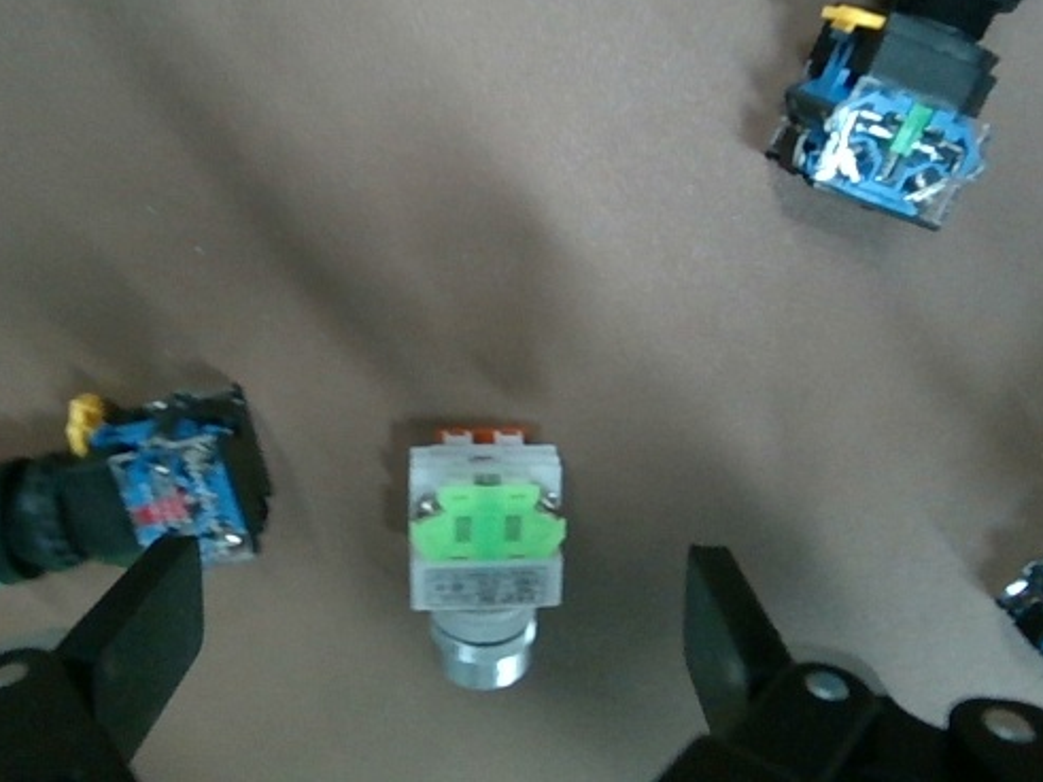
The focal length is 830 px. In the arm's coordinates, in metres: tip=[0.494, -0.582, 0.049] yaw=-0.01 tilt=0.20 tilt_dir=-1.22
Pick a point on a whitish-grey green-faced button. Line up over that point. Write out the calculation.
Whitish-grey green-faced button: at (487, 547)
Where the gripper would land: (443, 518)
Error right in the picture: about 0.010 m
Error up in the picture: about -0.008 m
Picture right, in the arm's axes = (cos(yaw), sin(yaw)) = (cos(-0.01), sin(-0.01)) = (1.000, -0.010)
Picture up, in the arm's axes = (-sin(yaw), cos(yaw)) = (0.010, 1.000)
Move = error right * picture right + error up * picture up = 0.010 * (1.000, -0.010) + (-0.008) * (0.010, 1.000) = (0.010, -0.008) m
Target = tip + move = (0.494, -0.582) + (0.010, -0.008) = (0.504, -0.590) m
Distance to move = sqrt(0.010^2 + (-0.008)^2) = 0.013 m
Lined up already (within 0.02 m)? 0.013 < 0.02, so yes
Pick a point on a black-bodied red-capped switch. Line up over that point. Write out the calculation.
Black-bodied red-capped switch: at (927, 28)
Where the gripper would land: (443, 518)
Error right in the picture: about 0.100 m
Error up in the picture: about 0.107 m
Picture right, in the arm's axes = (cos(yaw), sin(yaw)) = (cos(-0.01), sin(-0.01)) = (1.000, -0.010)
Picture up, in the arm's axes = (-sin(yaw), cos(yaw)) = (0.010, 1.000)
Move = error right * picture right + error up * picture up = 0.100 * (1.000, -0.010) + 0.107 * (0.010, 1.000) = (0.101, 0.106) m
Target = tip + move = (0.494, -0.582) + (0.101, 0.106) = (0.595, -0.476) m
Distance to move = sqrt(0.101^2 + 0.106^2) = 0.146 m
Lined up already (within 0.02 m)? 0.146 >= 0.02, so no
